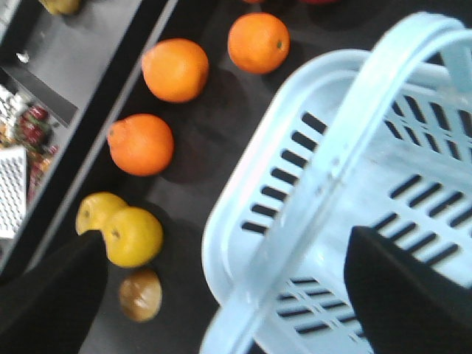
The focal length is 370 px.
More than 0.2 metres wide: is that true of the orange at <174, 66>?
No
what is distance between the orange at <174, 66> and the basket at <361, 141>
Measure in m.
0.409 metres
